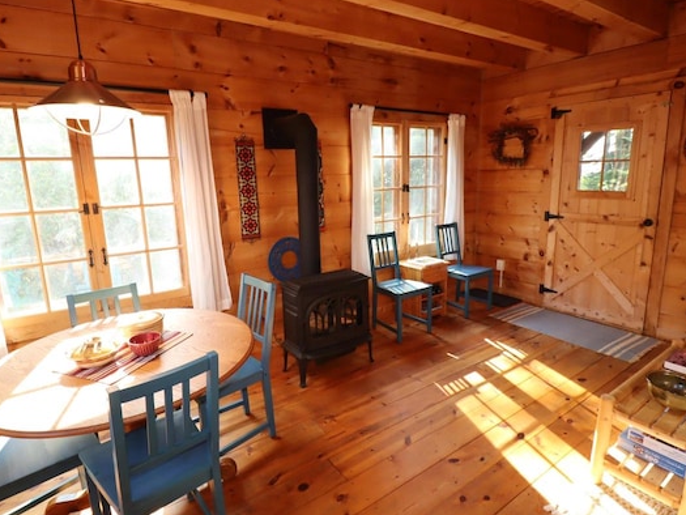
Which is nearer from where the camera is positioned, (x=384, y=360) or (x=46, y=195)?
(x=46, y=195)

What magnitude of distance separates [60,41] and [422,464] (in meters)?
3.12

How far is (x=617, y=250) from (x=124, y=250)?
4.03 m

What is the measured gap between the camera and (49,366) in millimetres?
1652

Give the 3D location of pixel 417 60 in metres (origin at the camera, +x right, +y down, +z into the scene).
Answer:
(0.71, -1.89, 3.83)

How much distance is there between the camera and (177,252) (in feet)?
9.56

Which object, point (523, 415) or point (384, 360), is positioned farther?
point (384, 360)

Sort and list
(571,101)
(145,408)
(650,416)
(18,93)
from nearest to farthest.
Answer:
1. (145,408)
2. (650,416)
3. (18,93)
4. (571,101)

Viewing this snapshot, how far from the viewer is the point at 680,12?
3.01 metres

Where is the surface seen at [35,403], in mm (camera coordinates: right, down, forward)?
(-1078, 510, 1404)

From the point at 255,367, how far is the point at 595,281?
3.29m

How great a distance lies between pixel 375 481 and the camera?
1979 mm

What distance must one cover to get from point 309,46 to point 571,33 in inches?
87.4

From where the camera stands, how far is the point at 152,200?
277 centimetres

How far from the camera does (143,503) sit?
4.40 feet

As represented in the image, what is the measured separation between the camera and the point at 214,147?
9.55 ft

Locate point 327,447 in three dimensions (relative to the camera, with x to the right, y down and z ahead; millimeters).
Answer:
(-88, 1041, 2213)

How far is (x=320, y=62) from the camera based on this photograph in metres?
3.27

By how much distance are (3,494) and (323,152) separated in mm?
2845

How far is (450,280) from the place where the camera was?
4637 millimetres

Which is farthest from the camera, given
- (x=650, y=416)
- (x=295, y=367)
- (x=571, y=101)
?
(x=571, y=101)

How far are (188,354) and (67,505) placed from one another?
0.92m

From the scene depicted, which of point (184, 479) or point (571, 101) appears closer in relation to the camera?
point (184, 479)
